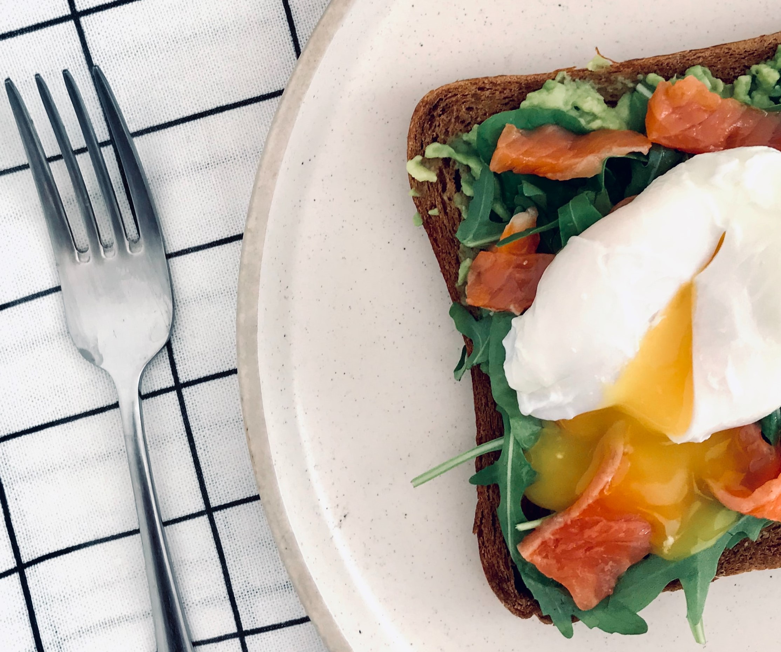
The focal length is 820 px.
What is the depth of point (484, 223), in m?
0.180
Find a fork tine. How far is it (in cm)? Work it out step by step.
Location: (43, 181)
Endpoints: (8, 79), (69, 260)
Apparent size = sqrt((69 - 8)^2 + (260 - 79)^2) = 191 px
True size: about 4.4 cm
Depth = focal length * true size / apparent size = 820 * 4.4 / 191 = 18.9 cm
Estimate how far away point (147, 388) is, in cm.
19.5
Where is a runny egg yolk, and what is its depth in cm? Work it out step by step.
Location: (647, 446)
Endpoints: (652, 550), (683, 287)
Apparent size = sqrt((683 - 652)^2 + (550 - 287)^2) = 265 px
True size: about 5.5 cm
Depth = focal length * true size / apparent size = 820 * 5.5 / 265 = 17.0 cm
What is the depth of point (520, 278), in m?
0.177
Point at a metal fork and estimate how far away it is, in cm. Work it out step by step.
Location: (115, 305)
Endpoints: (64, 70), (181, 649)
Apparent size = sqrt((181 - 64)^2 + (649 - 70)^2) = 591 px
True size: about 13.7 cm
Depth = focal length * true size / apparent size = 820 * 13.7 / 591 = 19.0 cm
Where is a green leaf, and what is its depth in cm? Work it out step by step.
Location: (683, 571)
Endpoints: (608, 608), (765, 524)
Apparent size = sqrt((765 - 608)^2 + (608 - 524)^2) = 178 px
True size: about 3.9 cm
Depth = focal length * true size / apparent size = 820 * 3.9 / 178 = 18.0 cm
